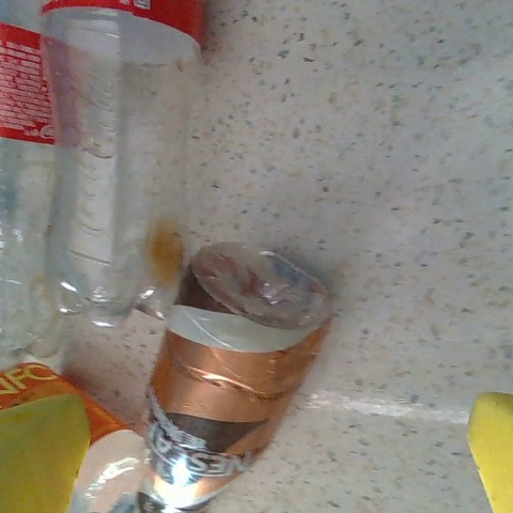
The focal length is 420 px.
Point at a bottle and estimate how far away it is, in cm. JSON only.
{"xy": [121, 59], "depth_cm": 15.0}
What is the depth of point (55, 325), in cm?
24.0
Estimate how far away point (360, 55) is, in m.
0.166
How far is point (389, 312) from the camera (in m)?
0.173
